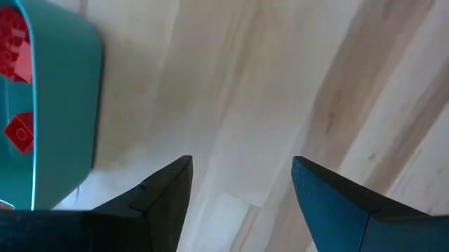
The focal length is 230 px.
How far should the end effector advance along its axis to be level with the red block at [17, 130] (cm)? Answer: About 12.0 centimeters.
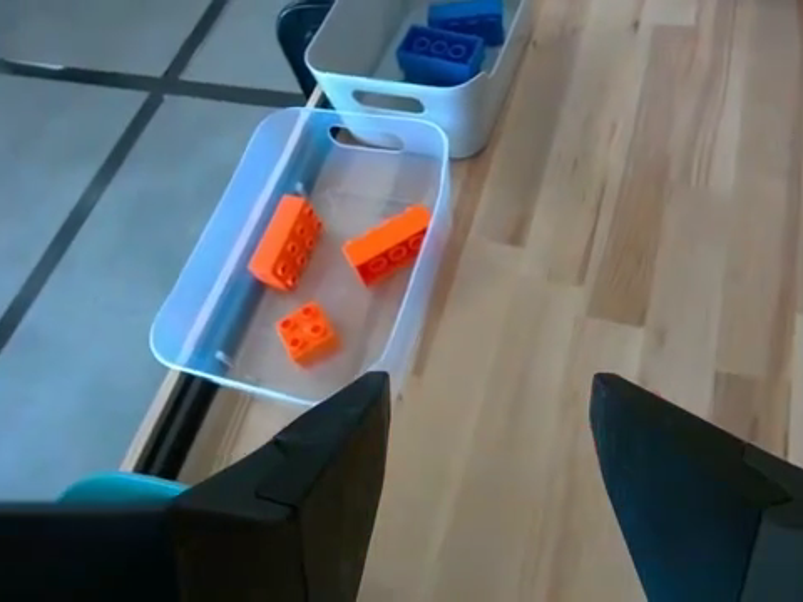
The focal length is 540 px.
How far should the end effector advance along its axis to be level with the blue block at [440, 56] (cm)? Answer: About 37.5 centimeters.
